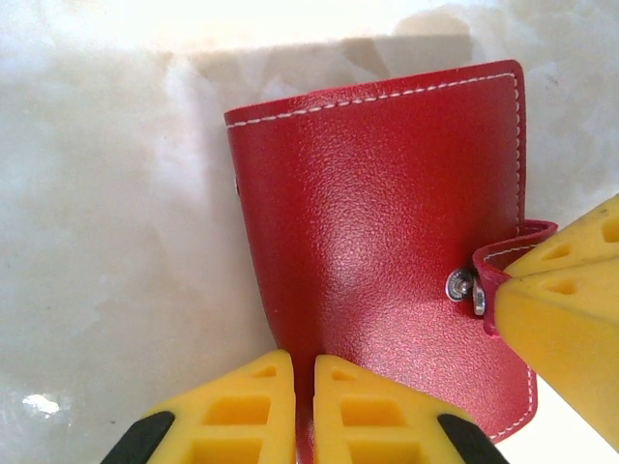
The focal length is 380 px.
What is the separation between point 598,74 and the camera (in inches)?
4.82

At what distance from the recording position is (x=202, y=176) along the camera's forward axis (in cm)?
8.7

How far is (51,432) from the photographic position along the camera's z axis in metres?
0.084

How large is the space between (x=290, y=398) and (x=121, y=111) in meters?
0.067

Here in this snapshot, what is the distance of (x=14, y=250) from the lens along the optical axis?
77 mm

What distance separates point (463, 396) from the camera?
0.333 ft

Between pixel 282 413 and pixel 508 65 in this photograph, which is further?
pixel 508 65

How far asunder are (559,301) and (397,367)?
39mm

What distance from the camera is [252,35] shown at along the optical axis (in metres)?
0.086

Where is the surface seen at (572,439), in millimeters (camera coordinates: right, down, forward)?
(104, 79, 146)

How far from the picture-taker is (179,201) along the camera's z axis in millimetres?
86

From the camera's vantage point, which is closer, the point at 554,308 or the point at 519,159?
the point at 554,308

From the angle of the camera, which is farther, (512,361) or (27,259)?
(512,361)

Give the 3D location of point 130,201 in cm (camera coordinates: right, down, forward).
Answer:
(-3.8, -0.7, 8.3)

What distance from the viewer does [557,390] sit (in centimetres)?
7.7

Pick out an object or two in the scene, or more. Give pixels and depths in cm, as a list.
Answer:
- red card holder [377, 222]: 8.2 cm
- metal stud [456, 284]: 9.2 cm

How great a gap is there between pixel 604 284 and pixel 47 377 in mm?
114
